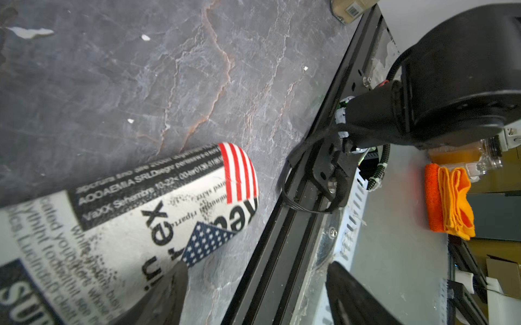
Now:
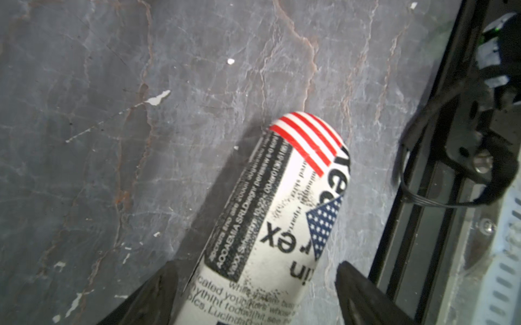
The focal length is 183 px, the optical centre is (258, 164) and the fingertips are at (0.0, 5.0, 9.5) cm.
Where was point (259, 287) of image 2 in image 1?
[101, 254]
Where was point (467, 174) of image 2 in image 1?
[324, 193]
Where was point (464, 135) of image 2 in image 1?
[324, 164]
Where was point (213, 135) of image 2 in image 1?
[103, 99]
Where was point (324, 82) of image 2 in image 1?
[234, 93]
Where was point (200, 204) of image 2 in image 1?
[60, 171]
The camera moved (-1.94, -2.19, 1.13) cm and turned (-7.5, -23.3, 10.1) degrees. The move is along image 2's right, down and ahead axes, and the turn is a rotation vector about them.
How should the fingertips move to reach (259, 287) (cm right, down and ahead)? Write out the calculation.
Same point in image 1: (101, 254)
Lens distortion: small
Without the rotation = (101, 254) rotated by (7.5, 23.3, -10.1) degrees = (216, 226)
Disparity in y = 226 − 287 = -61 px
Pixels from centre = 226 − 164 = 62 px
Depth = (focal length × move down − pixels from centre × move ahead) / disparity = (183 × (-2.19) − 62 × 1.13) / (-61) = (-400.77 − 70.06) / (-61) = -470.83 / (-61) = 7.7 cm
Right of the camera ≈ 0.0 cm
Down from the camera ≈ 4.9 cm
Offset = (right, down, depth) − fingertips = (0.0, 4.9, 7.7) − (0.0, 5.0, 9.5) = (0.0, -0.1, -1.8) cm
Between the fingers? yes
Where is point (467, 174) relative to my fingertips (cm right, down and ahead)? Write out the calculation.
Same point in image 1: (324, 193)
Lens distortion: small
Without the rotation = (324, 193) rotated by (7.5, 23.3, -10.1) degrees = (431, 150)
Disparity in x = 431 − 467 = -36 px
Pixels from centre = 431 − 258 = 173 px
Depth = (focal length × move right − pixels from centre × move ahead) / disparity = (183 × (-1.94) − 173 × 1.13) / (-36) = (-355.02 − 195.49) / (-36) = -550.51 / (-36) = 15.3 cm
Right of the camera = (x − centre x) × depth / focal length = (467 − 258) × 15.3 / 183 = 17.5 cm
Down from the camera = (y − centre y) × depth / focal length = (174 − 164) × 15.3 / 183 = 0.8 cm
Offset = (right, down, depth) − fingertips = (17.5, 0.8, 15.3) − (0.0, 5.0, 9.5) = (17.5, -4.2, 5.8) cm
Between the fingers? no
